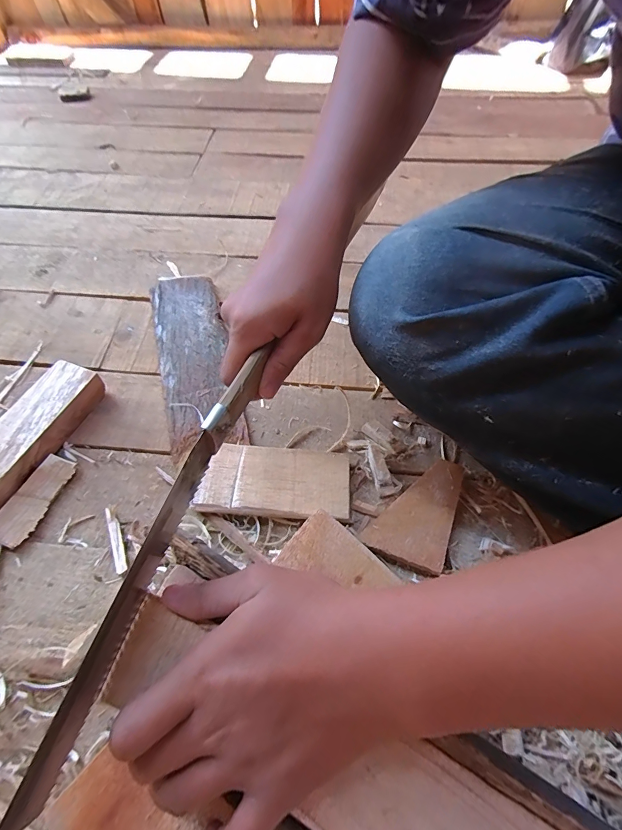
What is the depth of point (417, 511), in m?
0.315
